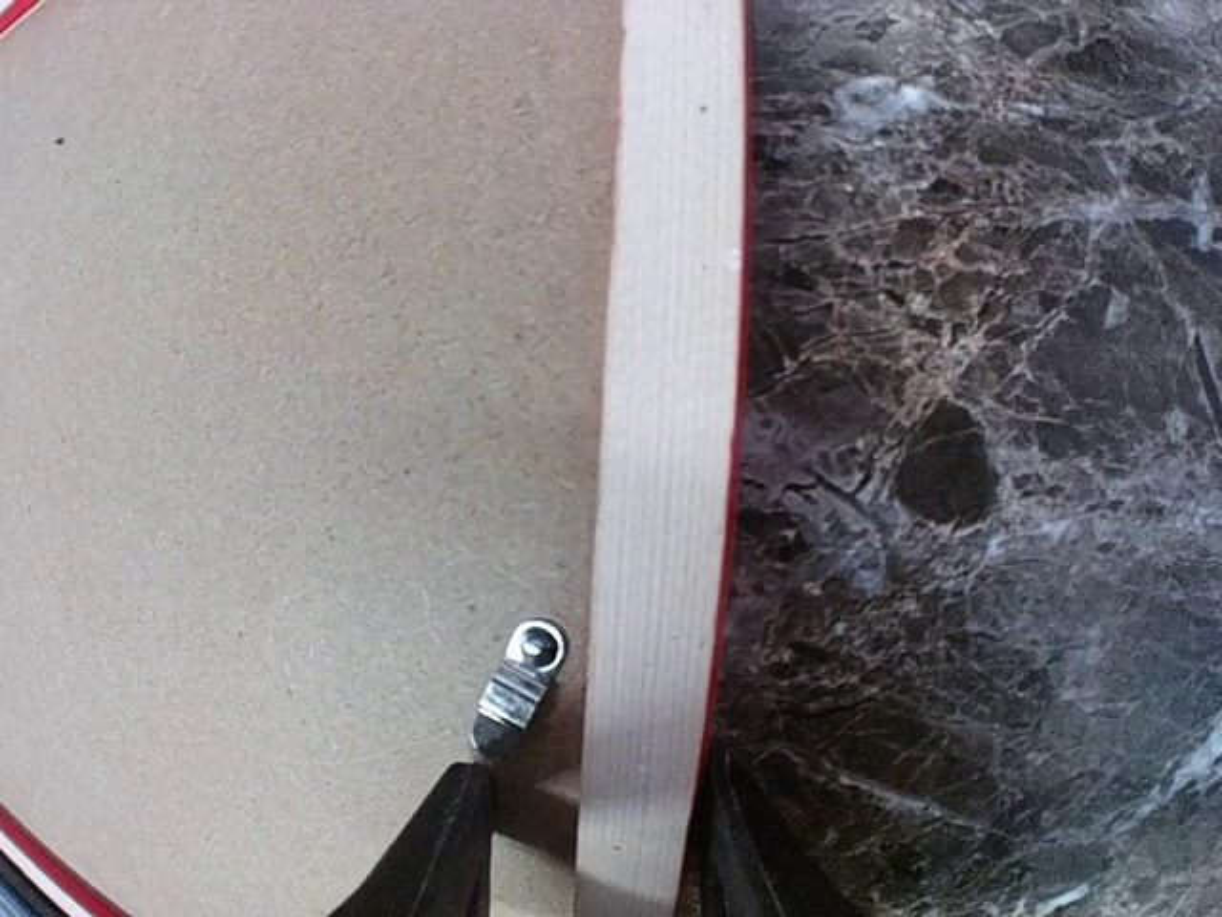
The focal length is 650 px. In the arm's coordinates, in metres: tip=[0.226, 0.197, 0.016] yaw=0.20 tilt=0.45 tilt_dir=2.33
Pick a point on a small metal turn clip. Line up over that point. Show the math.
Small metal turn clip: pixel (537, 650)
Spot straight below the gripper: (596, 791)
Offset right in the picture ≈ -0.009 m
Offset up in the picture ≈ 0.023 m
Picture right, in the arm's axes = (cos(yaw), sin(yaw)) = (cos(0.20), sin(0.20)) = (0.980, 0.199)
Picture up, in the arm's axes = (-sin(yaw), cos(yaw)) = (-0.199, 0.980)
Move = offset right × picture right + offset up × picture up = -0.009 × (0.980, 0.199) + 0.023 × (-0.199, 0.980) = (-0.013, 0.021) m
New position = tip + move = (0.226, 0.197) + (-0.013, 0.021) = (0.213, 0.218) m
Length of the move = √((-0.013)² + 0.021²) = 0.025 m
Lined up to begin with (within 0.02 m)? 0.025 ≥ 0.02, so no
